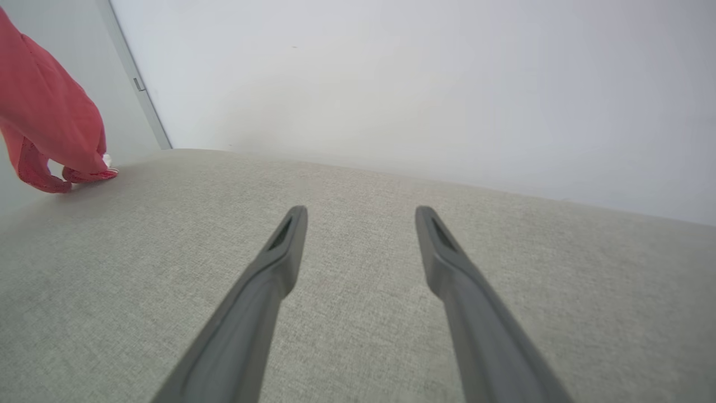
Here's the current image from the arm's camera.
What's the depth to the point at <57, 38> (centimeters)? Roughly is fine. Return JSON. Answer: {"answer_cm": 59}
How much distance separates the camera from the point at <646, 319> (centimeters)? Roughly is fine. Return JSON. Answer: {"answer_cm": 16}
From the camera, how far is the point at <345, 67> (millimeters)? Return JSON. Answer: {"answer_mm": 503}
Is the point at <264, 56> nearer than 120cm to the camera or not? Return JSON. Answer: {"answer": true}
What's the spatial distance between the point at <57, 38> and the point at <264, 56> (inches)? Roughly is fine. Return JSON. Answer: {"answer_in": 20}
